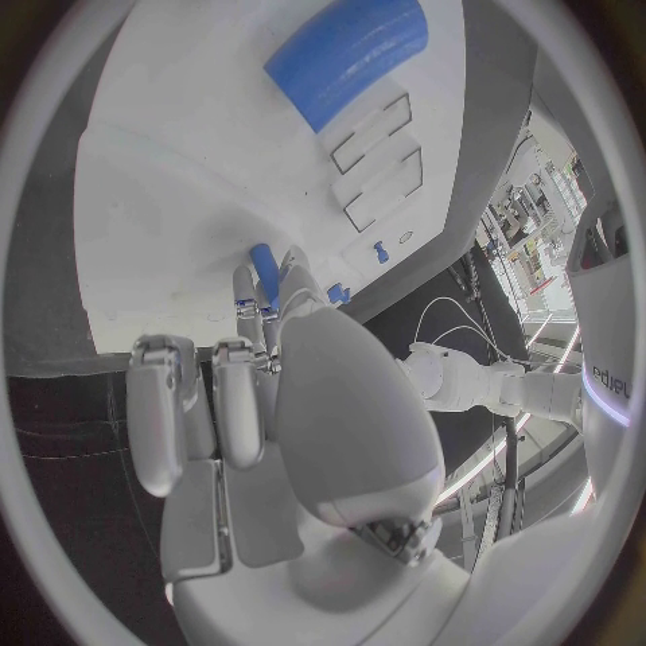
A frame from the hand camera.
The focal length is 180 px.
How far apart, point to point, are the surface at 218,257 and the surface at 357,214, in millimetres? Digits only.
108
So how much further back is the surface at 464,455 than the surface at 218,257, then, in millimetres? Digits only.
553
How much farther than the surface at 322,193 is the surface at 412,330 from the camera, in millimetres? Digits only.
654
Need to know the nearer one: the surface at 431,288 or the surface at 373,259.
surface at 373,259
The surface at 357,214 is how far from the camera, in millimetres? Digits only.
129
